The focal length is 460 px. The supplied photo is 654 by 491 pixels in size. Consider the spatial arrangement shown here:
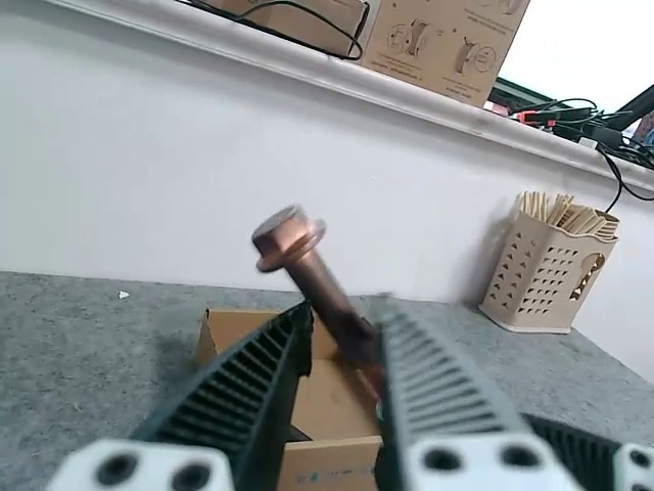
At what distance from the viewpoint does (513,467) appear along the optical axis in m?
0.077

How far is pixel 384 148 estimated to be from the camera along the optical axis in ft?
1.765

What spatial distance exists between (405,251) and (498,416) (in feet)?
1.752

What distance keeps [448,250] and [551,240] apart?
134 millimetres

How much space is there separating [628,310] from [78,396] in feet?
2.939

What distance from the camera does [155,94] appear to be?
418mm

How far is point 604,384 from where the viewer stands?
62.3cm

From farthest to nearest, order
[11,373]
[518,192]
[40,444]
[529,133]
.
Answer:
[518,192], [529,133], [11,373], [40,444]

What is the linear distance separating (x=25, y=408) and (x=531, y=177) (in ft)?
2.085

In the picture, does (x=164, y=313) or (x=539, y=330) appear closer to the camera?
(x=164, y=313)

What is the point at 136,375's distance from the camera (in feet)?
1.162

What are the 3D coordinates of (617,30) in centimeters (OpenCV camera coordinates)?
(78.7, -58.4, 124.4)

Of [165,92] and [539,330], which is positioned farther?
[539,330]

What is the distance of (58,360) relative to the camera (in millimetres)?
343

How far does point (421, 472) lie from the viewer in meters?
0.075

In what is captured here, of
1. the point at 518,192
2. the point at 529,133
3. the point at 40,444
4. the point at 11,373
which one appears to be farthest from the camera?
the point at 518,192

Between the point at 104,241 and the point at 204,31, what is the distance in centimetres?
22.0

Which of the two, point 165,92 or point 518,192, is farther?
point 518,192

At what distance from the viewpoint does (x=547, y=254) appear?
2.063ft

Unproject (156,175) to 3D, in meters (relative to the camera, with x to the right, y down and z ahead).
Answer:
(-0.165, -0.068, 0.448)

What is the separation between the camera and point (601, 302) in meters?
0.807

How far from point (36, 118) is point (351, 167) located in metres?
0.307

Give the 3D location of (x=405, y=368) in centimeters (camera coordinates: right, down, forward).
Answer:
(1.7, 2.7, 10.2)
